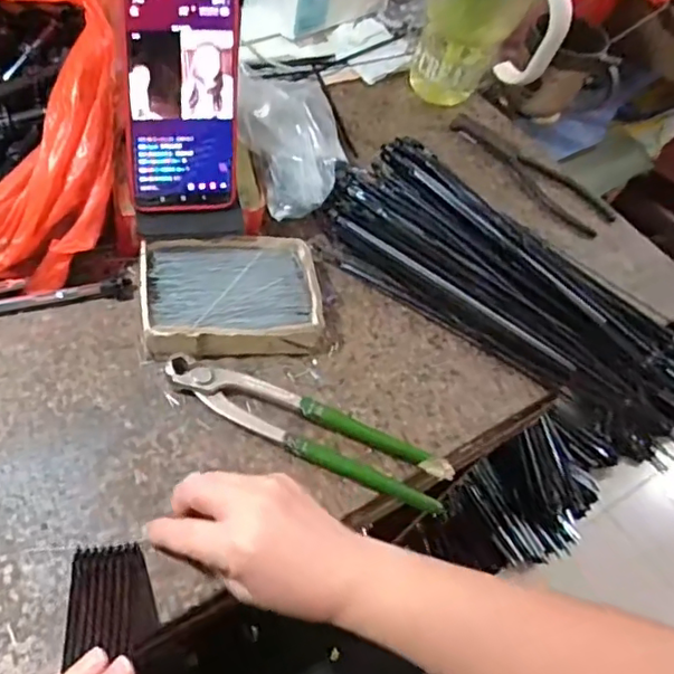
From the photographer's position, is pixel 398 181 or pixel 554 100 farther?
pixel 554 100

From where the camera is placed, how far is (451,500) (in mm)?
1063

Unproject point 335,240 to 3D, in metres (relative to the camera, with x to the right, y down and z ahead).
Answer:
(-0.003, -0.084, 0.549)

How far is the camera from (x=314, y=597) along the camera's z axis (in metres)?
0.36

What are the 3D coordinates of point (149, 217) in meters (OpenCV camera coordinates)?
(-0.138, -0.088, 0.448)

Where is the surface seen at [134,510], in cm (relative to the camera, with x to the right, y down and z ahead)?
(-12.7, 10.6, 39.7)

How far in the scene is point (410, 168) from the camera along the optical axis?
0.56m

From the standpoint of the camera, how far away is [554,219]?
2.083 ft

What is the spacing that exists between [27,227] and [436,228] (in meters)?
0.33

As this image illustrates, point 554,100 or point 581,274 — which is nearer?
point 581,274

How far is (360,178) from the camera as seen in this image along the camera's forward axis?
55.7cm

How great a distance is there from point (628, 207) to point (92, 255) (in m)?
1.41

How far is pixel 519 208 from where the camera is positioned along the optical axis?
638 millimetres

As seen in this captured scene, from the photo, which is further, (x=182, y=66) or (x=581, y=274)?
(x=581, y=274)

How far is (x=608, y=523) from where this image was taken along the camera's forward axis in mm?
1399

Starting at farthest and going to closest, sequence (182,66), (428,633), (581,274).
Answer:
(581,274), (182,66), (428,633)

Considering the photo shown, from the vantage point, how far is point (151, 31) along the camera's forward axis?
1.269 ft

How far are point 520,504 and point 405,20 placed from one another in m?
0.82

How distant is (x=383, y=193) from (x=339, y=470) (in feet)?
0.80

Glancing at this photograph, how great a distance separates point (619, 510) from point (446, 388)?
39.82 inches

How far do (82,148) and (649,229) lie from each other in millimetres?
1486

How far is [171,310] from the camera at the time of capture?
0.45 metres

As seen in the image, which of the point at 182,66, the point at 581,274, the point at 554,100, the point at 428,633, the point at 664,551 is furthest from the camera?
the point at 664,551
